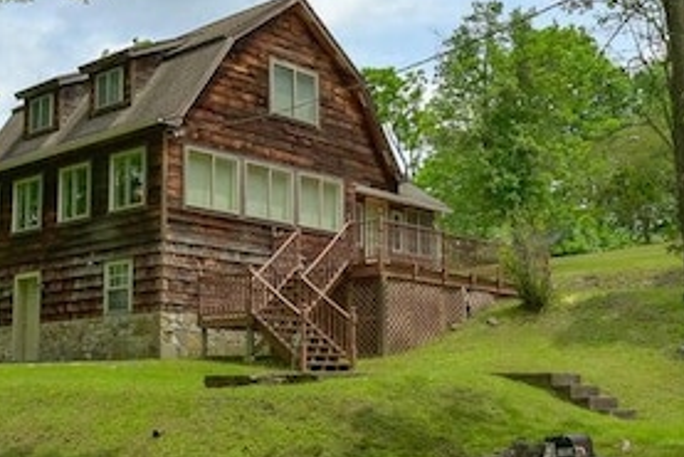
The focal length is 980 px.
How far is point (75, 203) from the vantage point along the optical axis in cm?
2735

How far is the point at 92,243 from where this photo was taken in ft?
86.8

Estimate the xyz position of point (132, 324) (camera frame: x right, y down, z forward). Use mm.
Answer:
(-5455, 2502, 24867)

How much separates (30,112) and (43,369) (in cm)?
1133

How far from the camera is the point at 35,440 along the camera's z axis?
16.2 meters

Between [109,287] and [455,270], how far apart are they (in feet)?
33.0

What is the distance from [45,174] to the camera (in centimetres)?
2833

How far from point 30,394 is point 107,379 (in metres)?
1.63

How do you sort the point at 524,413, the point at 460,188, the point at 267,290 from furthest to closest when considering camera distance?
the point at 460,188
the point at 267,290
the point at 524,413

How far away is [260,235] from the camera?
2729 cm

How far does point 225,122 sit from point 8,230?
27.0ft

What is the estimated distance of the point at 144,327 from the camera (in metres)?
24.6

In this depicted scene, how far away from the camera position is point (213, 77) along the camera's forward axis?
26.0m

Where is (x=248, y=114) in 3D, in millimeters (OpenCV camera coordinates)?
(-2644, -3172, 27079)

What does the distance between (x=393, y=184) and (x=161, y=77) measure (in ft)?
28.5

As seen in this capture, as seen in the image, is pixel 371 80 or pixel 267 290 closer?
pixel 267 290

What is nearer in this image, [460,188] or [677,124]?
[677,124]

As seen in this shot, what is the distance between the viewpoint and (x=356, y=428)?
14.6 m

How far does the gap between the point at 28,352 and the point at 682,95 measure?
2122 centimetres

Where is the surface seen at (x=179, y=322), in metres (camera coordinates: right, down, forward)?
(-4.19, 2.41, 24.72)

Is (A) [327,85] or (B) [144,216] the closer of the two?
(B) [144,216]

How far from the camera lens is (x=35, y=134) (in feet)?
97.3

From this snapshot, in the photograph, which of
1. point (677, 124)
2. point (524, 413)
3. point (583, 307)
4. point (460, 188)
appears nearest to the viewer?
point (677, 124)
